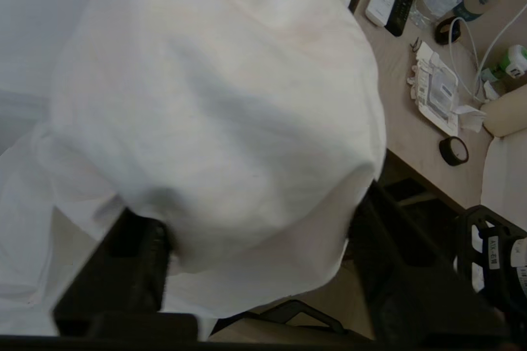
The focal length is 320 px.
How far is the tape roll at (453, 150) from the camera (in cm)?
59.6
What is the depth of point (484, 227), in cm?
37.6
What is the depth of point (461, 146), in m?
0.594
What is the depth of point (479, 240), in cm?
36.7
